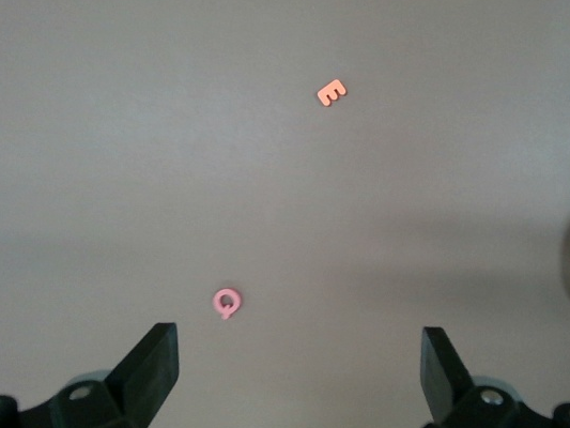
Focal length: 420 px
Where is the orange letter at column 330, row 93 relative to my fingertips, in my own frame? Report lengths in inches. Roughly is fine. That's 1 inch right, 6 inches up and 14 inches forward.
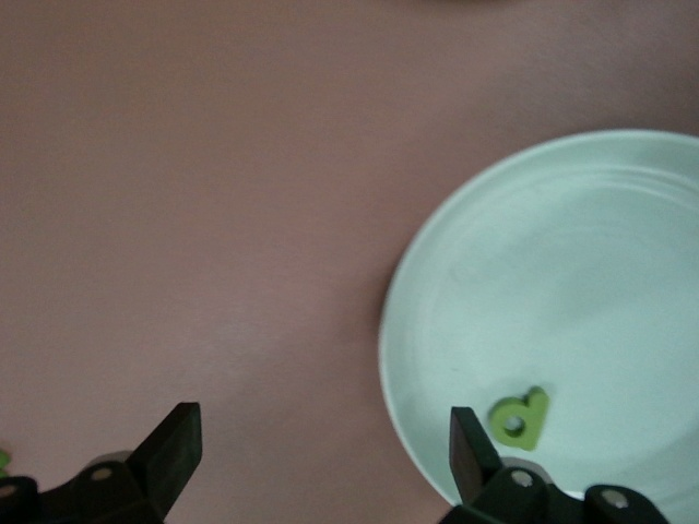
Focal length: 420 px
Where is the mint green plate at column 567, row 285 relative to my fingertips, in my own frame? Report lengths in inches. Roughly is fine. That's 4 inches right, 2 inches up and 2 inches forward.
